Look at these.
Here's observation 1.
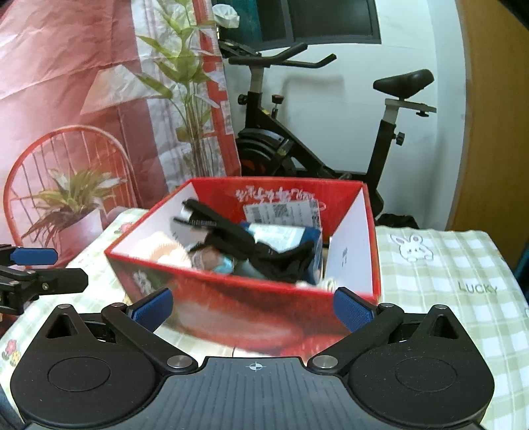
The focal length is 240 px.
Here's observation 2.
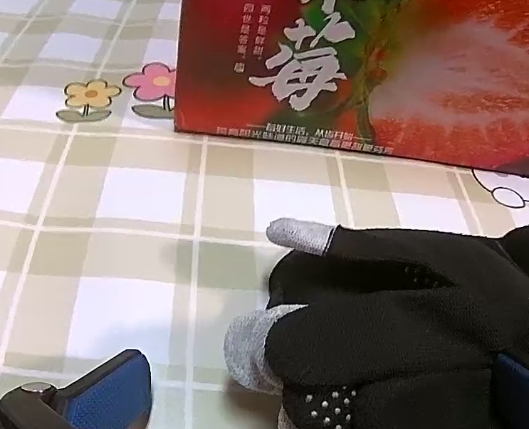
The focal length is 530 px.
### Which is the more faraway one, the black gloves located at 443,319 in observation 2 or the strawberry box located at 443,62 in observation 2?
strawberry box

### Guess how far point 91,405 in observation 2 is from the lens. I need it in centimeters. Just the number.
10.9

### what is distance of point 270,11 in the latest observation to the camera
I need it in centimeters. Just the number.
21.1

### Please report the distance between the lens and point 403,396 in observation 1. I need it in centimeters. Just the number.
3.8

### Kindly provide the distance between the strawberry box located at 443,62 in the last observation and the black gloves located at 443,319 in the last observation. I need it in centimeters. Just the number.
13.9

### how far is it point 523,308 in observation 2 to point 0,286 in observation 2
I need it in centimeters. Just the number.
17.6

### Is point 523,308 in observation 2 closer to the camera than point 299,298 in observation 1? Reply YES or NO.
YES

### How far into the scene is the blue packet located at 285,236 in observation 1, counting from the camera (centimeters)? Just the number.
35.7

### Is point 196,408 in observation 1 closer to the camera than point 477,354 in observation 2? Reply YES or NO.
YES

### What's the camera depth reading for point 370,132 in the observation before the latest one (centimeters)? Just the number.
104.0

